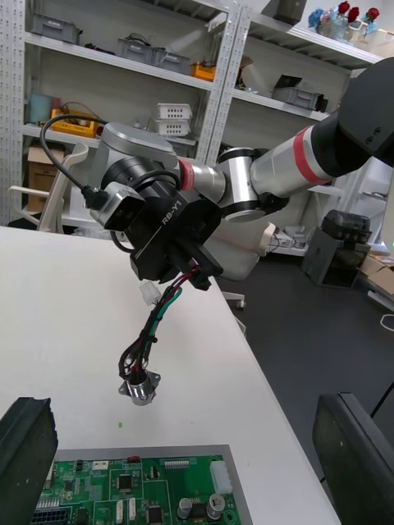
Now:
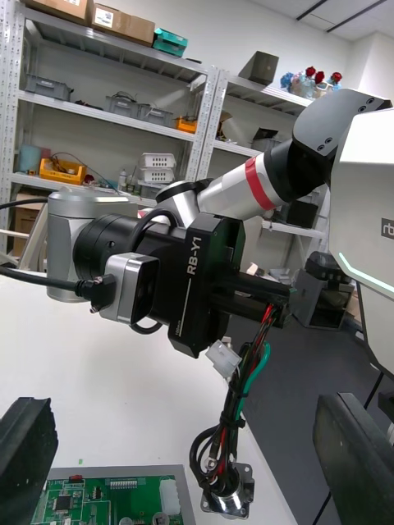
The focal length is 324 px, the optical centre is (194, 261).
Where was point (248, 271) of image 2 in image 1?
[265, 231]
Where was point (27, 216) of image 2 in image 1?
[41, 170]
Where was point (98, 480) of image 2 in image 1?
[154, 460]
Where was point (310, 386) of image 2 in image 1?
[320, 344]
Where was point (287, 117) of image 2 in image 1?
[313, 62]
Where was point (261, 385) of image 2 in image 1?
[273, 342]
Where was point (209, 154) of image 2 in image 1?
[228, 105]
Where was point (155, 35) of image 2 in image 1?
out of view
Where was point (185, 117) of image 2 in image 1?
[203, 63]
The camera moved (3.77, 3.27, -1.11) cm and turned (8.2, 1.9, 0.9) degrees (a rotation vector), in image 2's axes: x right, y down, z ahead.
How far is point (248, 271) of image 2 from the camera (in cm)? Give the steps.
Same point in image 1: (265, 231)
Lens distortion: small
Corrected for the turn = (265, 231) rotated by (-8.2, -1.9, -0.9) degrees = (253, 276)
Disparity in x = 253 - 248 = 5 px, too small to triangulate
Depth by eye ≈ 201.3 cm
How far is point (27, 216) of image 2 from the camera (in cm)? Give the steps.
Same point in image 1: (41, 170)
Lens distortion: small
Corrected for the turn = (41, 170) rotated by (-8.2, -1.9, -0.9) degrees = (31, 220)
Disparity in x = 31 - 27 = 4 px, too small to triangulate
Depth by eye ≈ 257.9 cm
